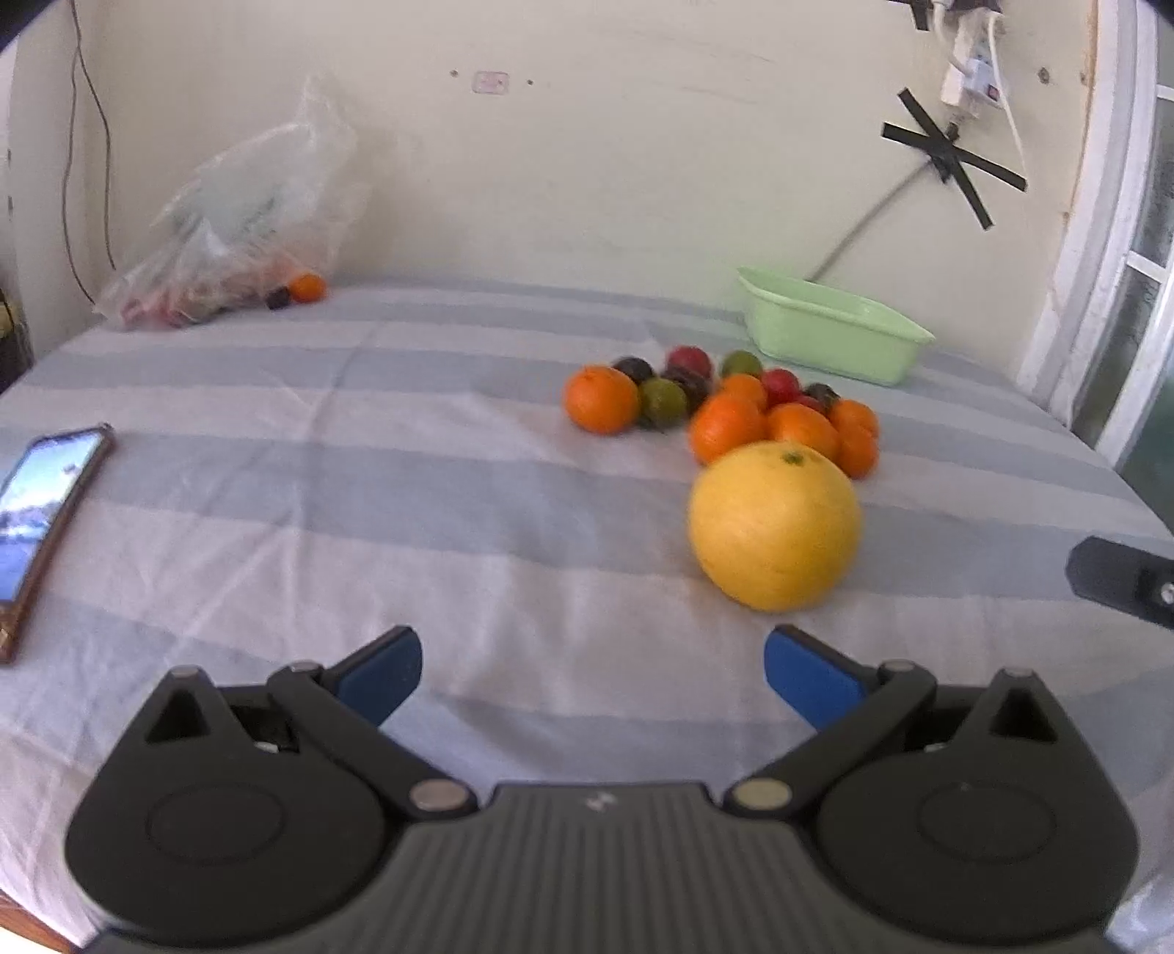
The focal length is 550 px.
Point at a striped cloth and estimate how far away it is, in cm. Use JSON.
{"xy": [336, 472], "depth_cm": 23.3}
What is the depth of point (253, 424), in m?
0.255
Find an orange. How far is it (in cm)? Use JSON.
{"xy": [601, 398], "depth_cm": 26.5}
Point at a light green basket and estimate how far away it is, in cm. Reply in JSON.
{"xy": [805, 323], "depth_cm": 38.7}
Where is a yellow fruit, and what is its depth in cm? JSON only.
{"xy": [772, 511], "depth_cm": 17.0}
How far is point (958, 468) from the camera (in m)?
0.317
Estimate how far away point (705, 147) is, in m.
0.460
